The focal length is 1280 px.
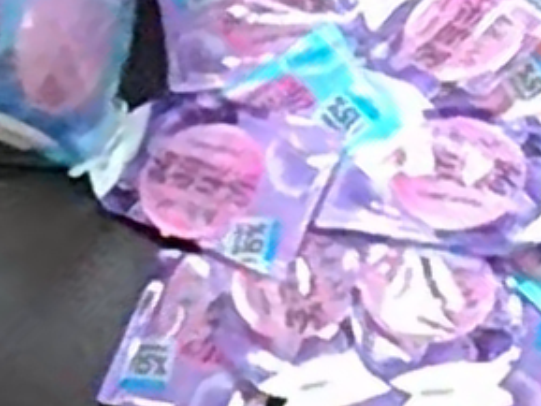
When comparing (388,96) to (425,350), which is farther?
(388,96)

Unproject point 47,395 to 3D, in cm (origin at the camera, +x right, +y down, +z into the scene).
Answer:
(-6.3, 5.5, 37.0)

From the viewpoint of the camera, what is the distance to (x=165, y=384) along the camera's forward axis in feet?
1.200

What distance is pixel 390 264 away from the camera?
1.211 feet

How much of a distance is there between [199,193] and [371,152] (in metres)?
0.053

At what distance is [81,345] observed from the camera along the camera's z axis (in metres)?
0.377

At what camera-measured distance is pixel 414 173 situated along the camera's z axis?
37.6 centimetres

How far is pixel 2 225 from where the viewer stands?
1.305 feet

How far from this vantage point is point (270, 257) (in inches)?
14.69

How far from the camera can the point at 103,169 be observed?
1.316 ft

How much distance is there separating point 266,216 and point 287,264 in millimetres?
16

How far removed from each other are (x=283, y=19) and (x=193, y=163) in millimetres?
58

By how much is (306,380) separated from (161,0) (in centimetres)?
14.0

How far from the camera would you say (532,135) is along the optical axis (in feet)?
1.243

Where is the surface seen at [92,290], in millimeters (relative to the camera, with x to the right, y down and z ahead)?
(-53, 26, 384)

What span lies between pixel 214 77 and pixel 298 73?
0.027 metres

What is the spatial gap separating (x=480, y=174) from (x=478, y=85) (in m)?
0.030

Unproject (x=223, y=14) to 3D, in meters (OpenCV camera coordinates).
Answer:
(-0.015, -0.061, 0.417)

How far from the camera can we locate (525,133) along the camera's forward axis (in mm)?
380
